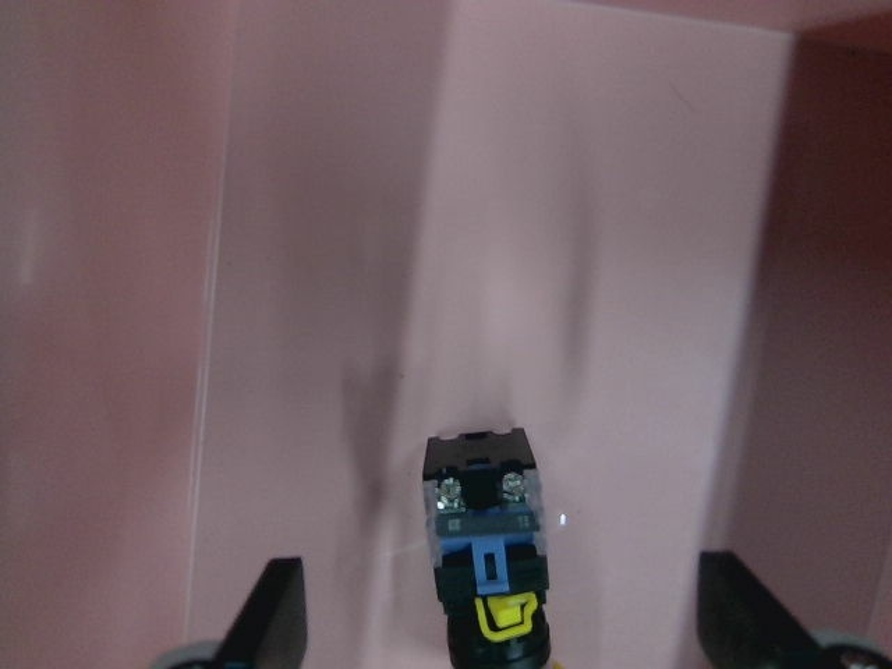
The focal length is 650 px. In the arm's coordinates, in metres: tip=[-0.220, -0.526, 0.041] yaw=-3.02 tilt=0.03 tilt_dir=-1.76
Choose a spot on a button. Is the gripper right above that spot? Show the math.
Button: at (481, 537)
Spot straight below the gripper: (496, 566)
Error right in the image ~ -0.003 m
Error up in the image ~ 0.007 m
Image right, in the arm's axes = (cos(yaw), sin(yaw)) = (cos(-3.02), sin(-3.02)) = (-0.993, -0.121)
Image up, in the arm's axes = (-sin(yaw), cos(yaw)) = (0.121, -0.993)
Move = error right * image right + error up * image up = -0.003 * (-0.993, -0.121) + 0.007 * (0.121, -0.993) = (0.004, -0.007) m
Goal = tip + move = (-0.220, -0.526) + (0.004, -0.007) = (-0.216, -0.533) m
Length of the move = sqrt(0.004**2 + (-0.007)**2) = 0.008 m
Lined up (within 0.02 m)? 0.008 < 0.02, so yes
